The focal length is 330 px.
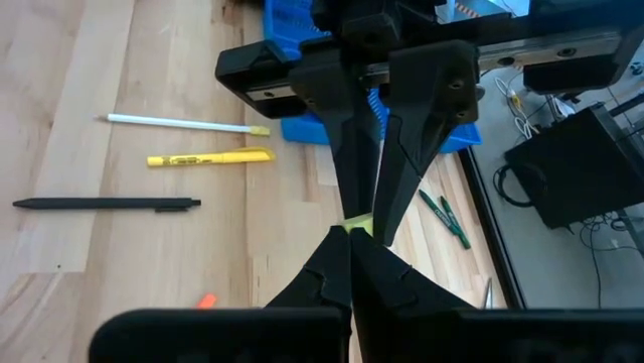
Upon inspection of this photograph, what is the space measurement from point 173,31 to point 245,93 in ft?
0.987

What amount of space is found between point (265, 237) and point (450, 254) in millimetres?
277

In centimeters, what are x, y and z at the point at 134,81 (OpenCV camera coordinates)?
(-20.5, -11.4, 36.0)

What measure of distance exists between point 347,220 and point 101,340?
108 mm

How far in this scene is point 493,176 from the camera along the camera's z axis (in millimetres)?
2133

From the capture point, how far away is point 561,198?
2.032m

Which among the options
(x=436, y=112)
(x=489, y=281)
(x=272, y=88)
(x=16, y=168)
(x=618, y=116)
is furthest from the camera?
(x=618, y=116)

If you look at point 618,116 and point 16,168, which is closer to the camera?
point 16,168

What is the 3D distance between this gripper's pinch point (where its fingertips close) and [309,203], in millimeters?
290

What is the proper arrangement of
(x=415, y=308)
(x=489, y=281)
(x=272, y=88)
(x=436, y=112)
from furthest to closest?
(x=489, y=281) → (x=272, y=88) → (x=436, y=112) → (x=415, y=308)

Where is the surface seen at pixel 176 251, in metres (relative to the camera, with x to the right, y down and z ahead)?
(-0.135, 0.063, 0.307)

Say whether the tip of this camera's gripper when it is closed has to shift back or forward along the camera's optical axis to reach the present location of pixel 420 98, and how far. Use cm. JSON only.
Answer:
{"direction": "forward", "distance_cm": 2.2}

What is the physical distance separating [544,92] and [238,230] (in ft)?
0.934

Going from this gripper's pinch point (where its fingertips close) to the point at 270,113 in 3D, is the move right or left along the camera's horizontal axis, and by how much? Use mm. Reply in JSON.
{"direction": "left", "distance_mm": 43}

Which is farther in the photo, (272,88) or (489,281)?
(489,281)

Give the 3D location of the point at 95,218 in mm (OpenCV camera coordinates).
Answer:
(-200, 30, 288)

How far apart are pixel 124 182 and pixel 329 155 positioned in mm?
243

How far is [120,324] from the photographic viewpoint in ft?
0.115

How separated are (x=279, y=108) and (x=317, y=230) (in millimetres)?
205

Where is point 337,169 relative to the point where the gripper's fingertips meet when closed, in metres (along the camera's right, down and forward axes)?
(-0.003, -0.025, 0.036)

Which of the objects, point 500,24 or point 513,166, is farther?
point 513,166

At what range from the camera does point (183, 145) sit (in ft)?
1.161

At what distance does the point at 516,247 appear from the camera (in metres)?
1.947

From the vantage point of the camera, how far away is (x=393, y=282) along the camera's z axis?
0.069 meters

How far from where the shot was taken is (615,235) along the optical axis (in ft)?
8.070

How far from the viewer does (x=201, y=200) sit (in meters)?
0.339

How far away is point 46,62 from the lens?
0.326 meters
